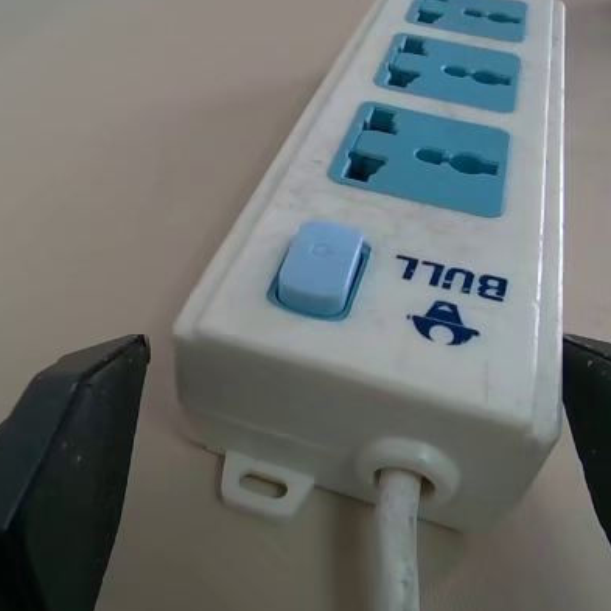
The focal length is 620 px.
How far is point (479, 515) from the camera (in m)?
0.10
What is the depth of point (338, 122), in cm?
12.6
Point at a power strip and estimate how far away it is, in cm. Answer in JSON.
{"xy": [370, 325], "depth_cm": 8.9}
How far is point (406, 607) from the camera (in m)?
0.08
